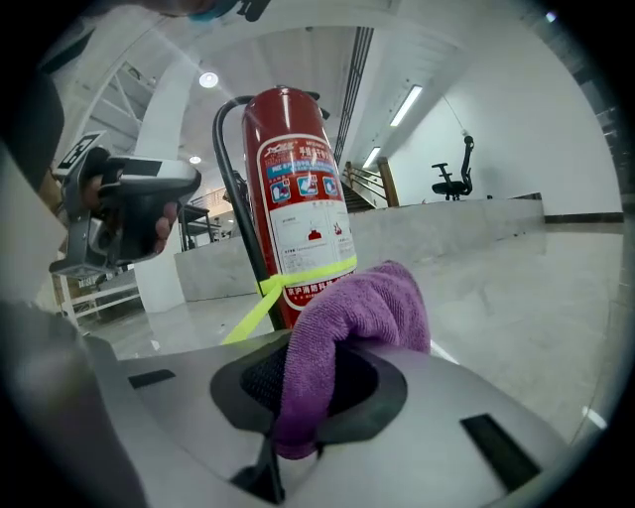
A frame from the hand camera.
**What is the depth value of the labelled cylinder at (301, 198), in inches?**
5.7 inches

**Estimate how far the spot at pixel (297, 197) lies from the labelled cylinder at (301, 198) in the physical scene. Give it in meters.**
0.004 meters

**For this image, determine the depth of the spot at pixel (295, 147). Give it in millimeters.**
141 millimeters

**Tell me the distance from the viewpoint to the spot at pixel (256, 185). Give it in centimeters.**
15.2 centimeters

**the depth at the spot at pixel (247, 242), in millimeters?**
139 millimeters

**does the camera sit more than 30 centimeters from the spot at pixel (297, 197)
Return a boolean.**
False

